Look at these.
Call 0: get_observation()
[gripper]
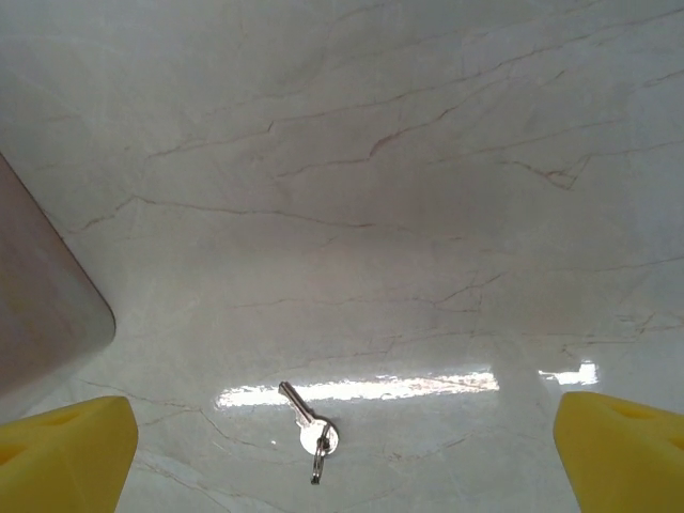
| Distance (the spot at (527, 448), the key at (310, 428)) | 2.9 inches |
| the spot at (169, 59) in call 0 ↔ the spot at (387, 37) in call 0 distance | 2.9 inches |
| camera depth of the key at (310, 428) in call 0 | 6.0 inches |
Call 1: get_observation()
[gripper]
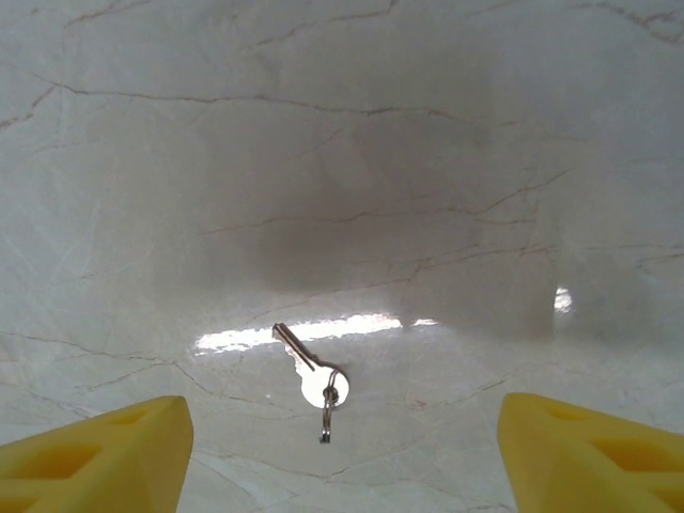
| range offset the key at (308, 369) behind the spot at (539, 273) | 0.8 inches |
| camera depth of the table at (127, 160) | 4.5 inches |
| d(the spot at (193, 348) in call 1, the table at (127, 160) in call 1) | 2.3 inches |
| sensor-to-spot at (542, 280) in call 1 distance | 4.1 inches |
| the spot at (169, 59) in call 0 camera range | 5.6 inches |
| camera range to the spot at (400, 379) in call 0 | 5.6 inches |
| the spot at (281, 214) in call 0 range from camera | 5.6 inches |
